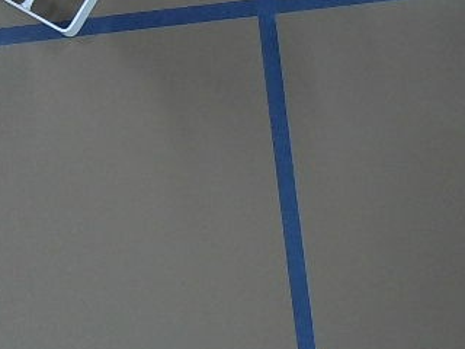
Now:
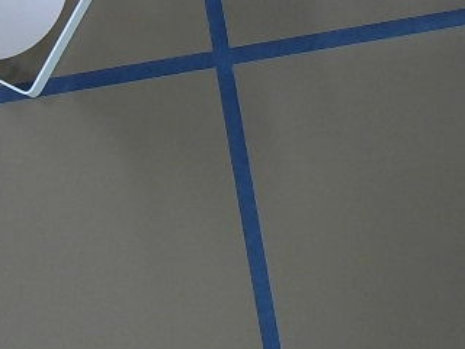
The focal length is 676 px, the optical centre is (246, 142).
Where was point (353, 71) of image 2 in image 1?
[398, 27]
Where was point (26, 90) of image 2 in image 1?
[64, 28]
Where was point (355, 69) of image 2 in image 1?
[400, 25]
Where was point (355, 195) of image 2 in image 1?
[393, 154]
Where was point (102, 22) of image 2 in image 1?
out of view
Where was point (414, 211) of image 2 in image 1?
[453, 173]
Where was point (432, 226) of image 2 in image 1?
out of view
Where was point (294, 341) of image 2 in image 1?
[323, 297]
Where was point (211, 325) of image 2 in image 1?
[240, 277]
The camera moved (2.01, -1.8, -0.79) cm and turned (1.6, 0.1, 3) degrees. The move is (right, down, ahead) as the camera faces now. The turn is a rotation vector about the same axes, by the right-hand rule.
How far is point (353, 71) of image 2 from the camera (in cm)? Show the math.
Same point in image 1: (398, 27)
Lens distortion: small
Corrected for the turn = (398, 27) rotated by (-1.6, -0.1, -3) degrees = (390, 39)
Parallax in x = 390 - 353 = 37 px
Pixels from centre = 390 - 246 = 144 px
Depth = (focal length * move right - pixels from centre * move ahead) / parallax = (676 * 2.01 - 144 * (-0.79)) / 37 = (1358.76 - (-113.76)) / 37 = 1472.52 / 37 = 39.8 cm
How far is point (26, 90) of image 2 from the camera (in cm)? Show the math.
Same point in image 1: (64, 28)
Lens distortion: small
Corrected for the turn = (64, 28) rotated by (-1.6, -0.1, -3) degrees = (58, 57)
Parallax in y = 57 - 90 = -33 px
Pixels from centre = 57 - 142 = -85 px
Depth = (focal length * move down - pixels from centre * move ahead) / parallax = (676 * (-1.8) - (-85) * (-0.79)) / (-33) = (-1216.8 - 67.15) / (-33) = -1283.95 / (-33) = 38.9 cm
